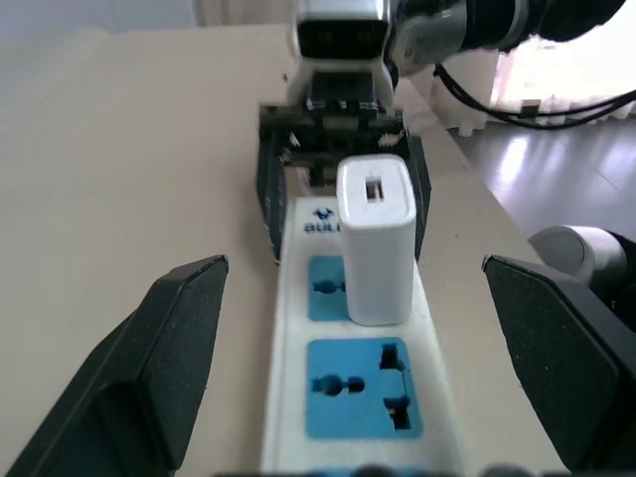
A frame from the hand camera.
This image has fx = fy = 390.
Which vertical direction in the frame gets the blue end switch over to the white charger?
up
Is the blue end switch too big across to fit between gripper fingers set to 6 cm?
No.
is the white charger less than 0.9 cm across
No.
